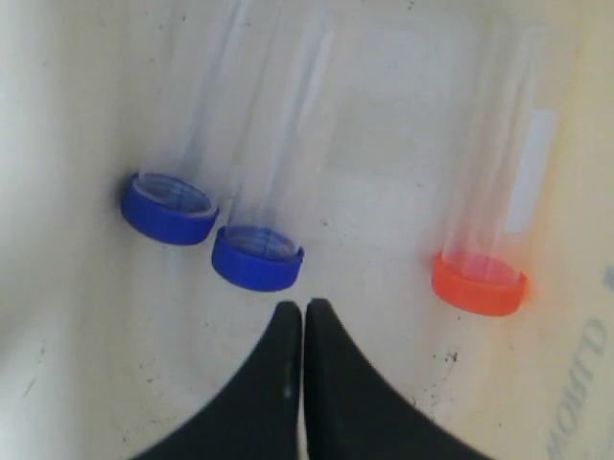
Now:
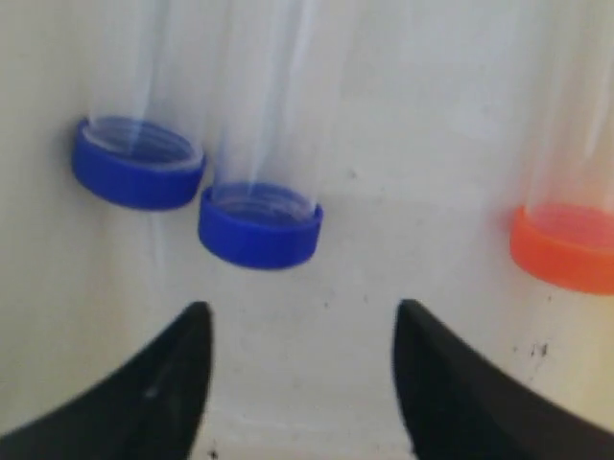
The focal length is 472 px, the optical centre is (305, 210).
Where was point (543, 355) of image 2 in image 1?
[454, 360]
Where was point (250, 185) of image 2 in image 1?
[254, 227]
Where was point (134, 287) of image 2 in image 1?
[147, 302]
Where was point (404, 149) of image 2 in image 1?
[362, 208]
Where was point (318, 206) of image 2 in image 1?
[300, 247]
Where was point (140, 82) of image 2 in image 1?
[174, 149]
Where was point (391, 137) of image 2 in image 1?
[354, 200]
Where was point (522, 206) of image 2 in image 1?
[440, 251]
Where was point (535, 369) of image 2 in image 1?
[448, 371]
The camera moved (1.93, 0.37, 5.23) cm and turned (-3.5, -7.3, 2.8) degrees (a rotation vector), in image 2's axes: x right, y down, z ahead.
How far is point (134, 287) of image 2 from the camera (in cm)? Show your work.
Match in image 1: (147, 302)
Lens distortion: small
Corrected for the turn = (147, 302) rotated by (3.5, 7.3, -2.8) degrees = (216, 276)
Disparity in x = 216 - 134 = 82 px
Pixels from centre = 216 - 305 = -89 px
Depth = (focal length · move right - pixels from centre · move ahead) / disparity = (472 · 1.93 - (-89) · 5.23) / 82 = (910.96 - (-465.47)) / 82 = 1376.43 / 82 = 16.8 cm
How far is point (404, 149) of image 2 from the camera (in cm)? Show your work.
Match in image 1: (362, 208)
Lens distortion: small
Corrected for the turn = (362, 208) rotated by (3.5, 7.3, -2.8) degrees = (424, 174)
Disparity in y = 174 - 149 = 25 px
Pixels from centre = 174 - 210 = -36 px
Depth = (focal length · move down - pixels from centre · move ahead) / disparity = (472 · 0.37 - (-36) · 5.23) / 25 = (174.64 - (-188.28)) / 25 = 362.92 / 25 = 14.5 cm
